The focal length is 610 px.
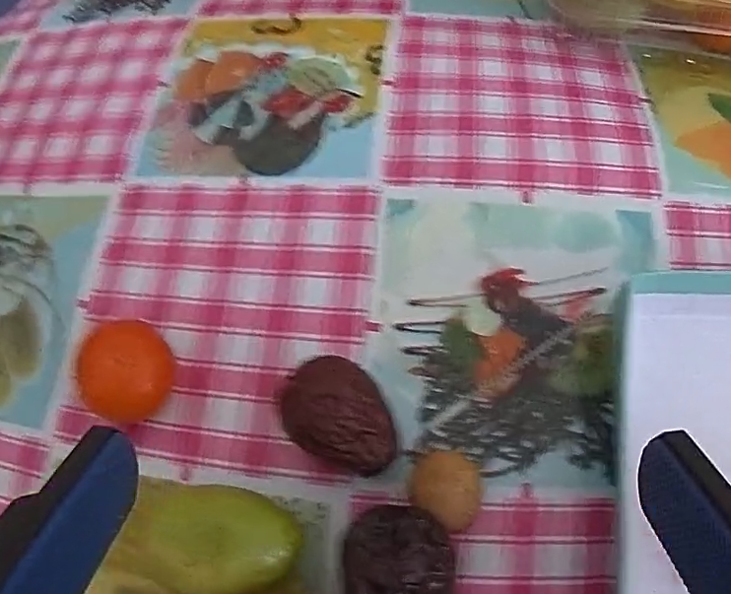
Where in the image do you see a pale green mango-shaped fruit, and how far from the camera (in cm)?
(215, 540), 16.7 cm

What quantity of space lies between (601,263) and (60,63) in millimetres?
314

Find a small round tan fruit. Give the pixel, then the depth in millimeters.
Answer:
[444, 489], 179 millimeters

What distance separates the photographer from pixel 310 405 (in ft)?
0.620

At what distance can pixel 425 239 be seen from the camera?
239 millimetres

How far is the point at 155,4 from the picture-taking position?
0.328 m

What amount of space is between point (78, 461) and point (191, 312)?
146mm

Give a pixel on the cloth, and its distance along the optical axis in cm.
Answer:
(241, 258), 24.5 cm

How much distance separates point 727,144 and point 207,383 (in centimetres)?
25.4

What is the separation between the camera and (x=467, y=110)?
0.862 ft

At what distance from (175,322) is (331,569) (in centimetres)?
11.3

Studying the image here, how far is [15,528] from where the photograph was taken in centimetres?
7.5

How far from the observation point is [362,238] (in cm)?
24.2

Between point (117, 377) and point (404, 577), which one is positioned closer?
point (404, 577)

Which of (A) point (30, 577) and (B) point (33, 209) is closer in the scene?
(A) point (30, 577)

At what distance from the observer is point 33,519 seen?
0.255ft

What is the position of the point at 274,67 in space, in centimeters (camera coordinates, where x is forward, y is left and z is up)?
(28.6, 4.6, 11.5)

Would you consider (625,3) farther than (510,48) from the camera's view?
No

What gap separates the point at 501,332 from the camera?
0.222 metres

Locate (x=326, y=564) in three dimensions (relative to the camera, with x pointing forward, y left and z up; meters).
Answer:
(0.192, 0.014, -0.091)

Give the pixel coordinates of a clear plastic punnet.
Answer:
(697,17)
